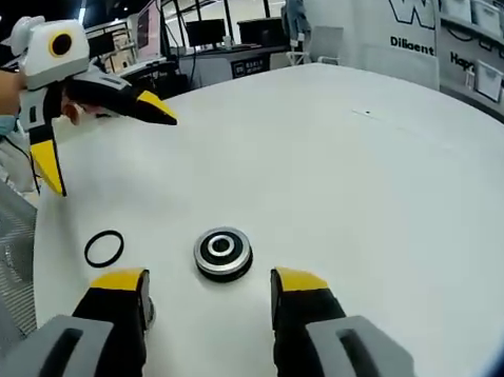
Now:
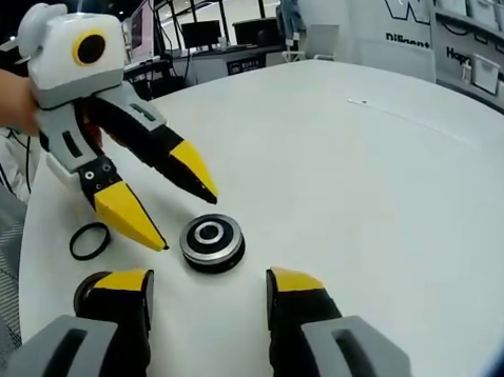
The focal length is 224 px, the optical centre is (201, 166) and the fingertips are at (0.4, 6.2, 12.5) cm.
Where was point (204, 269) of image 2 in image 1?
[215, 278]
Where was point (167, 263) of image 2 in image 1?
[179, 271]
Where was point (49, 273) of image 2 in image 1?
[64, 279]
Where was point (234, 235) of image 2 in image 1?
[244, 247]
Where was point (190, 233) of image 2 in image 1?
[203, 245]
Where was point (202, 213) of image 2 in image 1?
[214, 225]
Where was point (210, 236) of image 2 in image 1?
[222, 249]
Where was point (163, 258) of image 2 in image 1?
[175, 266]
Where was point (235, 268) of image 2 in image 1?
[244, 277]
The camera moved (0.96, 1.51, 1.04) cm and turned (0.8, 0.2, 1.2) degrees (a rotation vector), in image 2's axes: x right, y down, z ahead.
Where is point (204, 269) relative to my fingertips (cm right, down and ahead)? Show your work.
Match in image 1: (215, 278)
Lens distortion: too large to triangulate
Depth ≈ 13.4 cm
Right of the camera ≈ 0.2 cm
Down from the camera ≈ 6.6 cm
Offset = (right, down, depth) - fingertips = (0.2, 6.6, 13.4) - (0.4, 6.2, 12.5) = (-0.2, 0.4, 0.9) cm
Is that point where the fingertips would close? maybe
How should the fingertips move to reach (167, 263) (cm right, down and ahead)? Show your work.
Match in image 1: (179, 271)
Lens distortion: too large to triangulate
Depth ≈ 14.9 cm
Right of the camera ≈ -2.4 cm
Down from the camera ≈ 7.0 cm
Offset = (right, down, depth) - fingertips = (-2.4, 7.0, 14.9) - (0.4, 6.2, 12.5) = (-2.8, 0.8, 2.4) cm
Is that point where the fingertips would close? no
